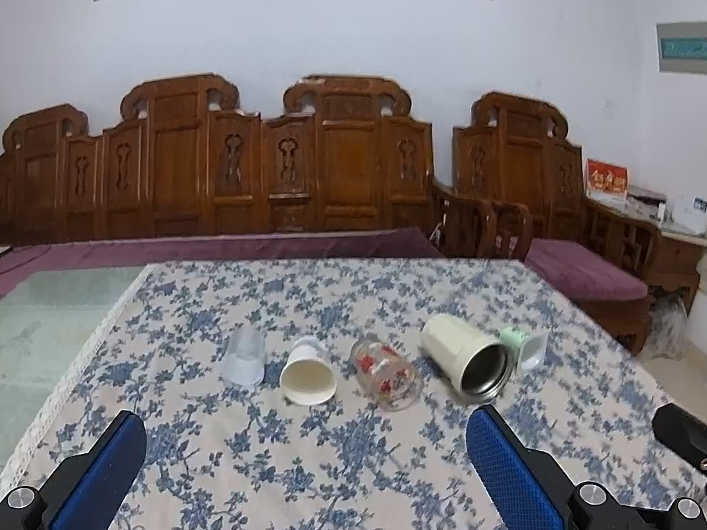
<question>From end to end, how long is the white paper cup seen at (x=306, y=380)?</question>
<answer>9.2 centimeters</answer>
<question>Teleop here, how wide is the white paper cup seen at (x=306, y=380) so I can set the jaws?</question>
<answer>6.5 centimeters</answer>
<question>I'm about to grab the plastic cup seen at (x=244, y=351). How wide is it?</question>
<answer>5.7 centimeters</answer>
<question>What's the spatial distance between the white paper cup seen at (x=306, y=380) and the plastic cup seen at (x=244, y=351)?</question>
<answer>11.0 centimeters</answer>
